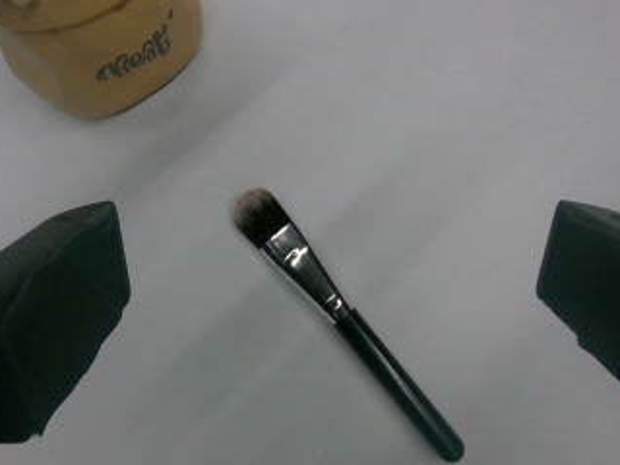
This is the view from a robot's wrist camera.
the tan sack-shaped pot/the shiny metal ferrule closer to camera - The tan sack-shaped pot.
